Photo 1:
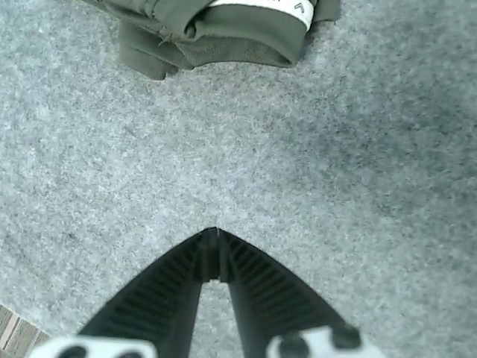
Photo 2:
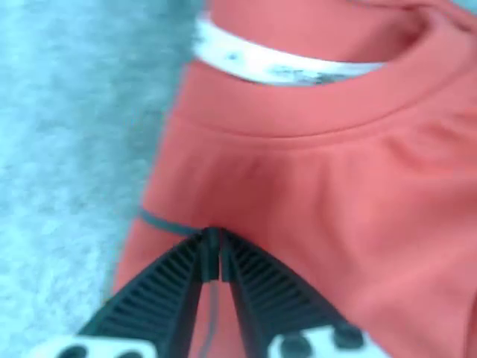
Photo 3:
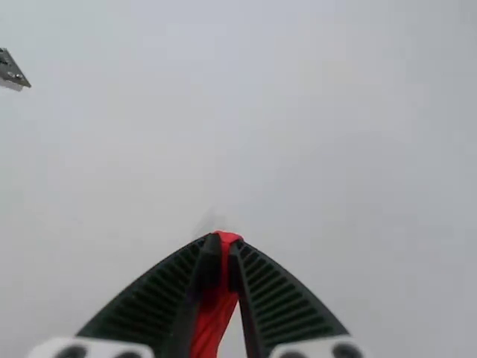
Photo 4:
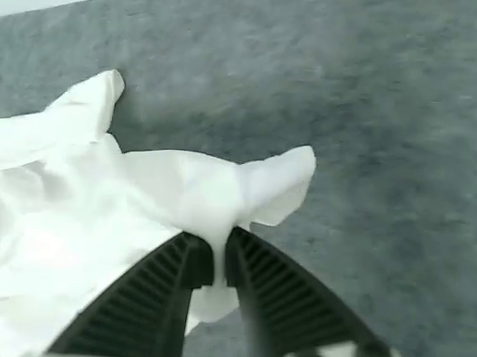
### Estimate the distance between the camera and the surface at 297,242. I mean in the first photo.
0.202 metres.

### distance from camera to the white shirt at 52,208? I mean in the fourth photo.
0.210 metres.

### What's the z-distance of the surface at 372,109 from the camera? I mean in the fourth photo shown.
0.289 metres.

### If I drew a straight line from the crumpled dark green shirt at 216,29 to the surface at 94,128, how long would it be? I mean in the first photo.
0.101 metres.

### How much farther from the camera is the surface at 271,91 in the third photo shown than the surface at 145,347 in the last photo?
0.391 metres.

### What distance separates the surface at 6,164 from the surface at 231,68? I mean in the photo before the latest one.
0.315 metres.

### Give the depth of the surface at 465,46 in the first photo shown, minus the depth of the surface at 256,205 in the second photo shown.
0.047 metres.

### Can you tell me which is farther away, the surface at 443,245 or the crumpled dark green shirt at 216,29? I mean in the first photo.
The surface at 443,245.

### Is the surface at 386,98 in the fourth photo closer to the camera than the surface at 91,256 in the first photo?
No.

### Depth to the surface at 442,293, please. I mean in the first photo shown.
0.197 metres.

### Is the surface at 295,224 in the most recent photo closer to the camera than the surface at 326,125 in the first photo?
No.

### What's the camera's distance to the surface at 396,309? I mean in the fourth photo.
0.260 metres.

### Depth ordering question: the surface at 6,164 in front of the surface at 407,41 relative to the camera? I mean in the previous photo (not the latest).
Yes.

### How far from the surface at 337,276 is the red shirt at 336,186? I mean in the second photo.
0.032 metres.

